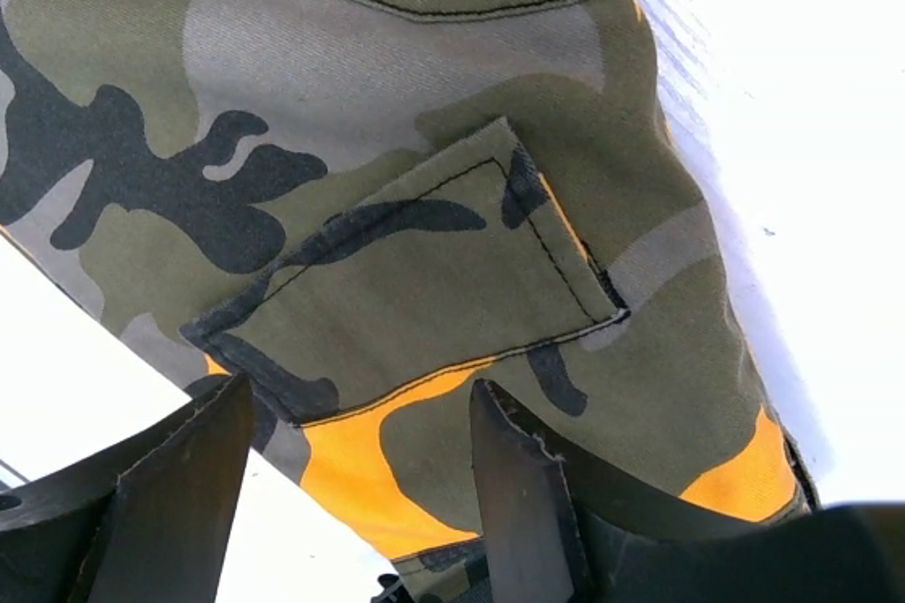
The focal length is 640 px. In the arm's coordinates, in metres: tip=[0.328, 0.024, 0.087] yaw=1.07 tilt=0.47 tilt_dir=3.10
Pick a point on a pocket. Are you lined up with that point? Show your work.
Pocket: at (435, 290)
Going straight down, the gripper lands at: (392, 326)
Error right in the picture: about 0.012 m
Error up in the picture: about 0.013 m
Picture right, in the arm's axes = (cos(yaw), sin(yaw)) = (cos(1.07), sin(1.07)) = (0.480, 0.877)
Picture up, in the arm's axes = (-sin(yaw), cos(yaw)) = (-0.877, 0.480)
Move = error right * picture right + error up * picture up = 0.012 * (0.480, 0.877) + 0.013 * (-0.877, 0.480) = (-0.006, 0.017) m
Target = tip + move = (0.328, 0.024) + (-0.006, 0.017) = (0.322, 0.041) m
Length of the move = sqrt((-0.006)^2 + 0.017^2) = 0.018 m
Lined up (within 0.02 m)? 0.018 < 0.02, so yes
